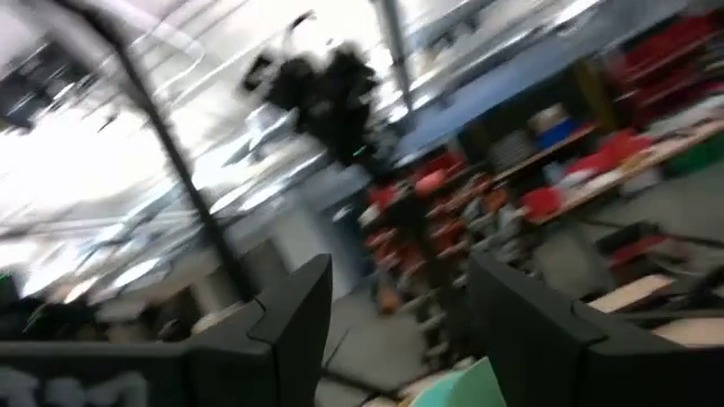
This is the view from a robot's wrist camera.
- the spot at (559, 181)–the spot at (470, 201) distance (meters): 0.6
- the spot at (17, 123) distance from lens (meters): 2.3
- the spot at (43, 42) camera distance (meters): 2.2
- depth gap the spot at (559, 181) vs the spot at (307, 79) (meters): 2.0
